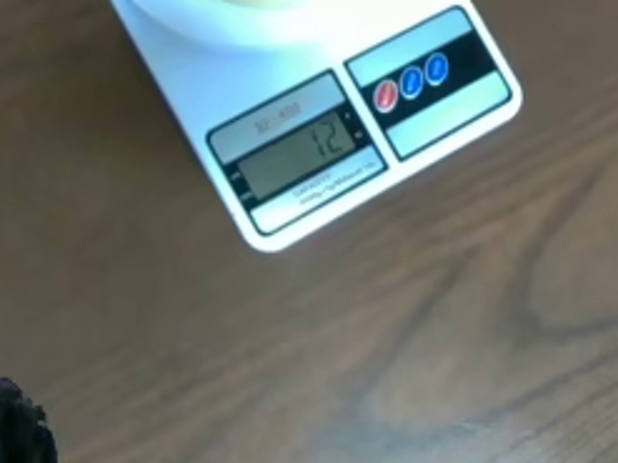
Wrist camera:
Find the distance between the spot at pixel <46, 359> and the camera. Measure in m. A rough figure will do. Around 0.38 m.
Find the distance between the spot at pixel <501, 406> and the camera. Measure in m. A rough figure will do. Around 0.38 m.
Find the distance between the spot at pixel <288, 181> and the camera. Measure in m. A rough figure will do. Around 0.38 m.
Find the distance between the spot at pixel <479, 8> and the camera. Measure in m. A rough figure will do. Around 0.41 m.
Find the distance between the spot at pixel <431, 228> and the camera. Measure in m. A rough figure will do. Around 0.39 m.
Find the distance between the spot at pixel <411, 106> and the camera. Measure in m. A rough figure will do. Around 0.38 m.
